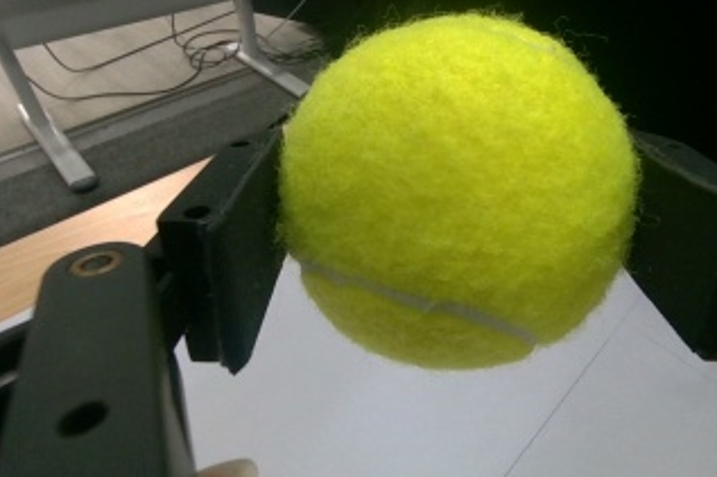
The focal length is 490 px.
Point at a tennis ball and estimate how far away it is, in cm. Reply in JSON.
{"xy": [460, 175], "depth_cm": 8.1}
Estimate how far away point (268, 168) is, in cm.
9.7
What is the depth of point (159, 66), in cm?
196.2
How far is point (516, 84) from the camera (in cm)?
8.2
